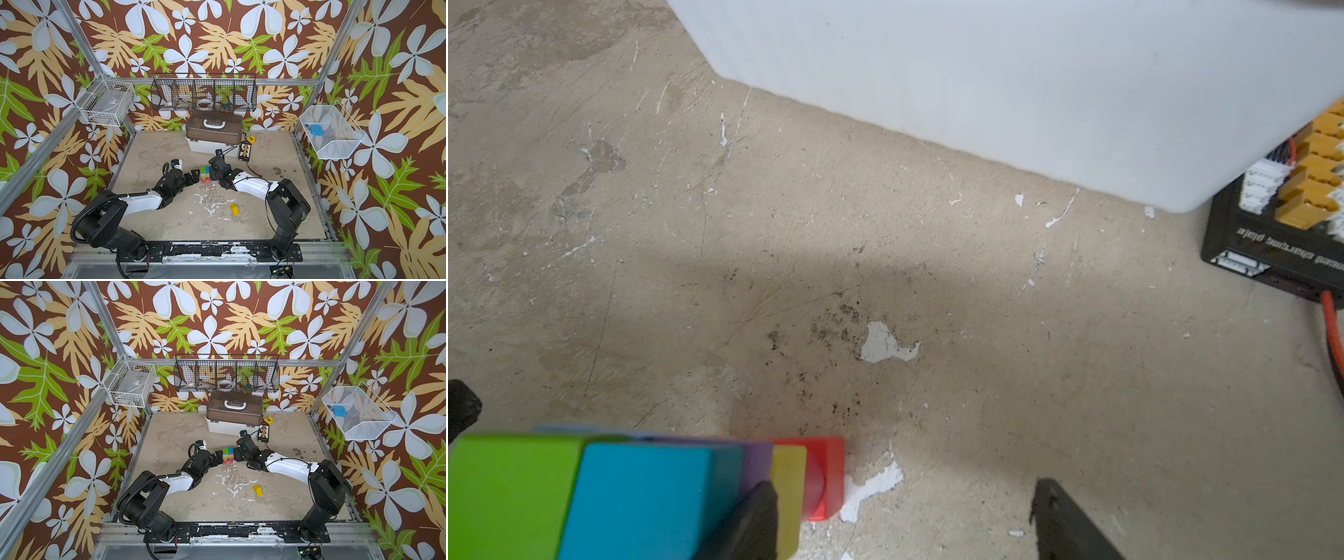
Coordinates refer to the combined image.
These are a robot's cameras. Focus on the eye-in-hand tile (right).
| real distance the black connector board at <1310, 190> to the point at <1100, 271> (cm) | 10 |
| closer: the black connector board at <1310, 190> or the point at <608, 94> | black connector board at <1310, 190> |
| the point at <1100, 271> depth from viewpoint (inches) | 8 |
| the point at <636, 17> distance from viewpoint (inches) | 12 |
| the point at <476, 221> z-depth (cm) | 26 |
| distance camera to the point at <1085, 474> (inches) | 7 |
